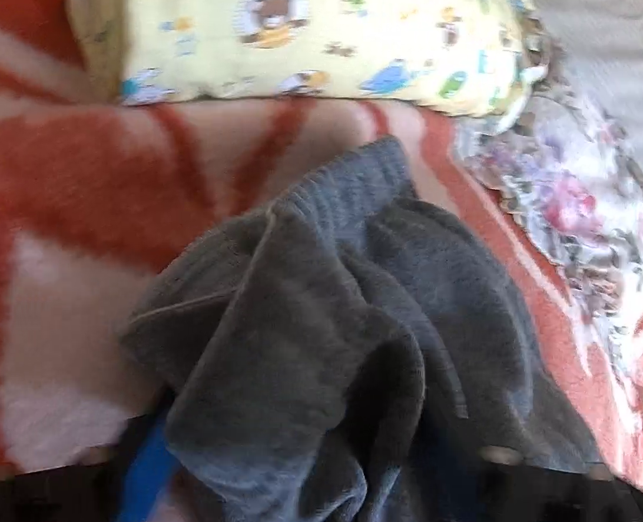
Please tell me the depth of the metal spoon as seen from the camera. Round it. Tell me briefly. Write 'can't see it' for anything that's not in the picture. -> can't see it
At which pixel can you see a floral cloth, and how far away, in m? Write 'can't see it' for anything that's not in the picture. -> (560, 186), 0.31 metres
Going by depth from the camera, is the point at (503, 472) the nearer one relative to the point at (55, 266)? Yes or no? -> Yes.
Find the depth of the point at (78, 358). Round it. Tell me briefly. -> Along the camera's viewing axis, the point at (78, 358) is 0.09 metres out.
